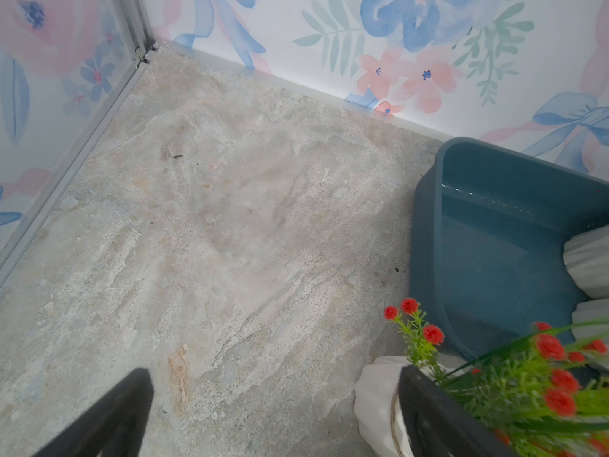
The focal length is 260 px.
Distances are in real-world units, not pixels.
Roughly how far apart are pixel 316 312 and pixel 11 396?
0.966 feet

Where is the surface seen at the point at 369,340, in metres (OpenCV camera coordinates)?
(0.070, 0.117, 0.294)

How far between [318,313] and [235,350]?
3.82 inches

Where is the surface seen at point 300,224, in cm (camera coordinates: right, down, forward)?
(-0.7, -0.4, 32.6)

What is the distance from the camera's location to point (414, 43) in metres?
0.37

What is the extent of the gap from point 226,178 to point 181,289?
0.14 metres

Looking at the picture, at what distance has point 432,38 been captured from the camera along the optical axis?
1.192ft

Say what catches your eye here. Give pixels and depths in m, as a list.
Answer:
- storage box [429,237]: 0.290 m

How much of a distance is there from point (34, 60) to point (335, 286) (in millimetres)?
426

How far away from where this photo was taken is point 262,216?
31.8 cm

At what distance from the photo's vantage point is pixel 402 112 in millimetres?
454

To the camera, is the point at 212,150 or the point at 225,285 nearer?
the point at 225,285

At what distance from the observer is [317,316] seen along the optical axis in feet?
0.95

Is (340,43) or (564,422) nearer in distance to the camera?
(564,422)

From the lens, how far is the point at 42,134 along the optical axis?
29.1cm

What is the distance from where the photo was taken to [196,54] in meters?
0.40

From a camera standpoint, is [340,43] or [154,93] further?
[340,43]

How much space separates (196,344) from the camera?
249 millimetres
